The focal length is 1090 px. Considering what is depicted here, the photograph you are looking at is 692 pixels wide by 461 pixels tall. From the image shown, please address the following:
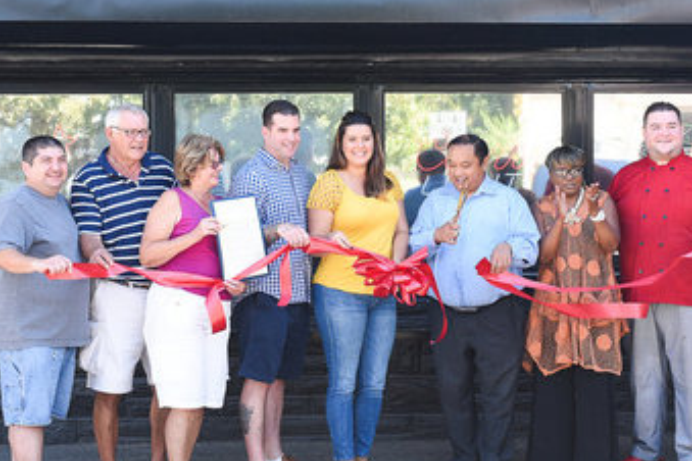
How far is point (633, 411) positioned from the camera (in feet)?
22.0

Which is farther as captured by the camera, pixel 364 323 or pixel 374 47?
pixel 374 47

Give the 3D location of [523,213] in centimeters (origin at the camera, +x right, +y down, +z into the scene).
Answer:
(95, -9, 581)

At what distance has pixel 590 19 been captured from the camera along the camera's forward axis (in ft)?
21.8

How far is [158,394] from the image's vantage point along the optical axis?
5.58 m

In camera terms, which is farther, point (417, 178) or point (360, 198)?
point (417, 178)

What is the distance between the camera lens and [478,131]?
715 centimetres

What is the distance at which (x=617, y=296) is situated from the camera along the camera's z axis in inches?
231

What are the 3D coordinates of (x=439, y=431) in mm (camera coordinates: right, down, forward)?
(602, 1281, 7046)

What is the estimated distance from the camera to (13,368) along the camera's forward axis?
516 cm

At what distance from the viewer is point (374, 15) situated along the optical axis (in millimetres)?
6639

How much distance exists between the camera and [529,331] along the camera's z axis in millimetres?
5941

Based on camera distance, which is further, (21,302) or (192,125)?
(192,125)

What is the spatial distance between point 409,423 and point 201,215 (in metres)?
2.38

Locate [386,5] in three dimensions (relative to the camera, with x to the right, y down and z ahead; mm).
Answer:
(251, -1384, 6638)

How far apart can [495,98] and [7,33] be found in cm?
310

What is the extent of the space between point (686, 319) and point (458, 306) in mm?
1212

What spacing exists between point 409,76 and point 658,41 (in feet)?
5.23

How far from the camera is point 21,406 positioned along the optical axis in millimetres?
5170

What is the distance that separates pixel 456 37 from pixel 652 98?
1.42m

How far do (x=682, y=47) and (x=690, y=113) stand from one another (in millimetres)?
515
